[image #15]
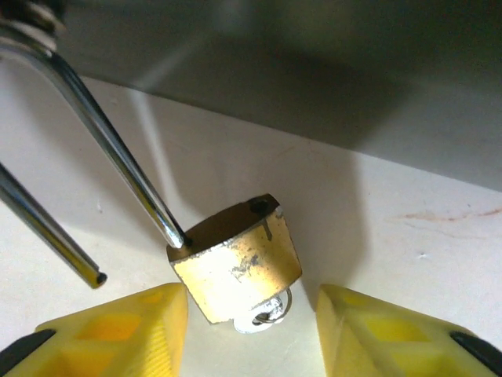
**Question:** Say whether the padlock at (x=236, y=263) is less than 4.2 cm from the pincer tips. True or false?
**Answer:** true

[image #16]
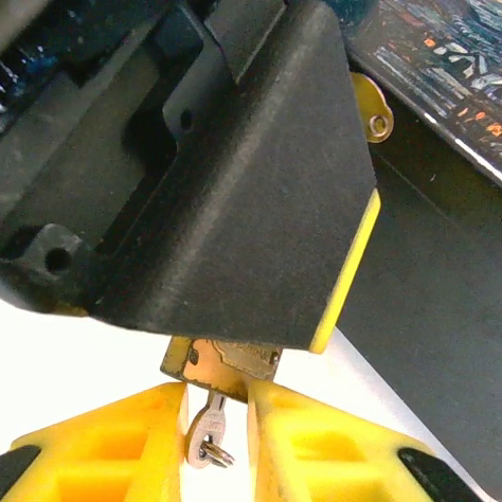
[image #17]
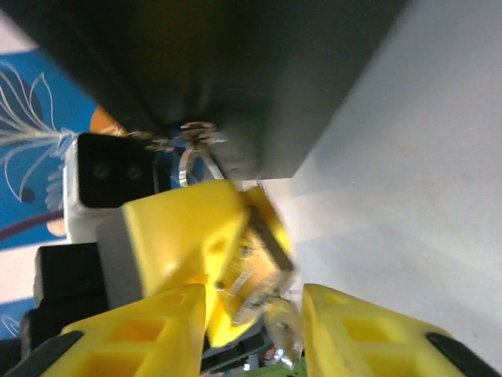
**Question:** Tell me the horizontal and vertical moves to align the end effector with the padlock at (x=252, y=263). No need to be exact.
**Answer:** left 0 cm and up 1 cm

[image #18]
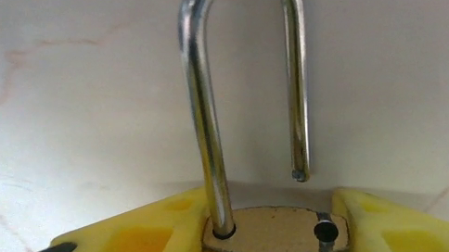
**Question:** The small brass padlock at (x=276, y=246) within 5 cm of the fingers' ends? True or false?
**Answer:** true

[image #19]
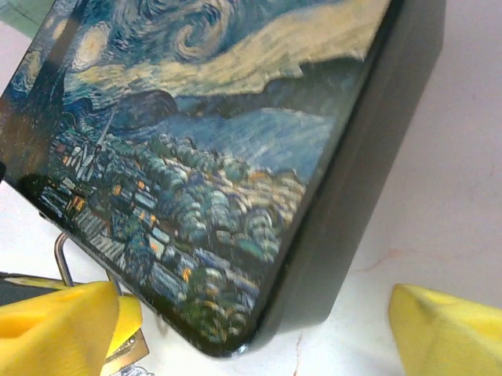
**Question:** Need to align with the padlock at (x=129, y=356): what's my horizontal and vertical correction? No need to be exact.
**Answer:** left 6 cm and down 8 cm

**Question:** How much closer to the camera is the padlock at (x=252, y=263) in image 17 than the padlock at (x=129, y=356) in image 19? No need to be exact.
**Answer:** 7 cm

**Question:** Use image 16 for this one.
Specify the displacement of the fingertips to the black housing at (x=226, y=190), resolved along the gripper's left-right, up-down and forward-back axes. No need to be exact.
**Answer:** right 0 cm, up 6 cm and back 2 cm

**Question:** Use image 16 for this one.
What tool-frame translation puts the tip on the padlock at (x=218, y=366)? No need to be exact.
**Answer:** right 0 cm, up 1 cm and back 0 cm

